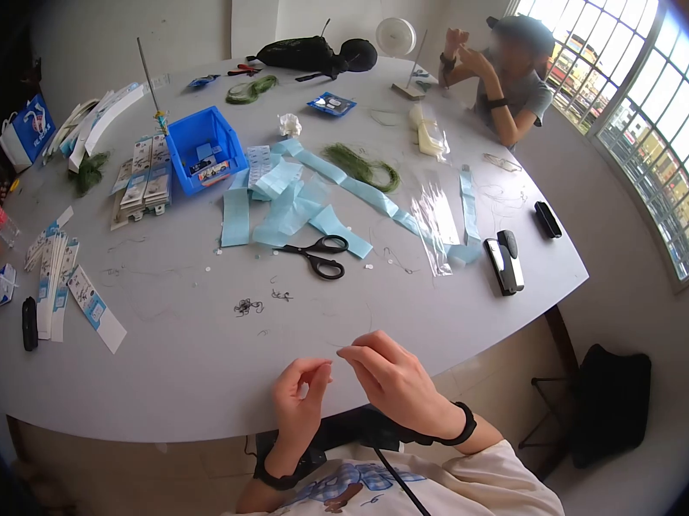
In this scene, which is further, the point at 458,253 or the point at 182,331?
the point at 458,253

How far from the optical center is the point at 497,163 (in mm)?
664

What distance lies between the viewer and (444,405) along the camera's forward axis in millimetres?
235

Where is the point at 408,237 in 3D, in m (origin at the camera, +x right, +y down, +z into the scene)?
(0.113, -0.036, 0.452)

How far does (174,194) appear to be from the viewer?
1.386ft

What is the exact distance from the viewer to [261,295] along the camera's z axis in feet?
1.19

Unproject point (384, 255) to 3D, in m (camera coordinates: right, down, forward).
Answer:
(0.066, -0.004, 0.429)

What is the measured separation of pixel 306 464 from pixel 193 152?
0.61m

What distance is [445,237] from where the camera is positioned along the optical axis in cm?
46.9

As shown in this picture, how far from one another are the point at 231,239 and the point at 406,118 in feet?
1.91

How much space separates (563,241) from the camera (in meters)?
0.55

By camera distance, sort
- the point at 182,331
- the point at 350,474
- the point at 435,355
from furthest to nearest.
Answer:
the point at 435,355 > the point at 182,331 > the point at 350,474

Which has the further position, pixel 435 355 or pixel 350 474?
pixel 435 355

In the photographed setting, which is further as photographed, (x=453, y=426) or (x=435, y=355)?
(x=435, y=355)

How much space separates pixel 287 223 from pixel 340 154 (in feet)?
0.71

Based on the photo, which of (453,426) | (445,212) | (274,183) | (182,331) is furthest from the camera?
(445,212)

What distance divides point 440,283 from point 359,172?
265 millimetres

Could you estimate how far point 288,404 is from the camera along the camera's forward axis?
0.25 meters

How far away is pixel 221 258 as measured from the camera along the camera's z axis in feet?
1.24

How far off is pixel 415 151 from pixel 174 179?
21.63 inches

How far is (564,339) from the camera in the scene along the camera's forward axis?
1193mm

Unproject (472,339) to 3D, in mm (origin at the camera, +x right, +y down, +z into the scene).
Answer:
(207, 133, 377)

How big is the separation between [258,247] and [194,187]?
16.4 cm
